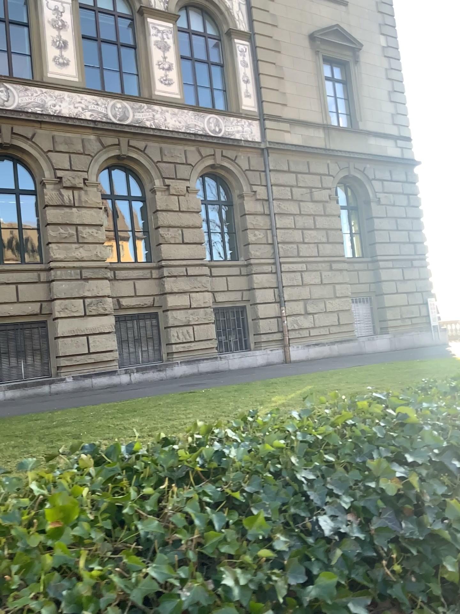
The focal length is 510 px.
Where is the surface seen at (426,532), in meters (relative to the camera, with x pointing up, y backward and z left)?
(-0.55, -1.21, -0.47)

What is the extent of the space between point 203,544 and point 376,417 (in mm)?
803

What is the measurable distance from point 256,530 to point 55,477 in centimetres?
52

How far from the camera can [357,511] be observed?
4.04ft

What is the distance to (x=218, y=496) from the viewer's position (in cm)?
123

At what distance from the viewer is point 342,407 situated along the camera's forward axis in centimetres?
179

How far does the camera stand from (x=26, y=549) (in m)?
1.02

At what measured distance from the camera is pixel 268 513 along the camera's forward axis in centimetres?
116

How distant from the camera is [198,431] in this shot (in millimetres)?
1559

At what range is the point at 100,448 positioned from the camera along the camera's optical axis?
4.92 ft

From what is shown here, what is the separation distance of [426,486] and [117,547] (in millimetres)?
795

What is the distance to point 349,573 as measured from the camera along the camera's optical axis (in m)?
1.07

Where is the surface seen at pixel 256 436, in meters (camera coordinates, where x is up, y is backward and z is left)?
(-0.42, -1.55, -0.08)

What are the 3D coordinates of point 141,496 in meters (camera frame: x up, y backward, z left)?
(-0.48, -1.24, 0.21)

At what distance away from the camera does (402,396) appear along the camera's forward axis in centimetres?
197
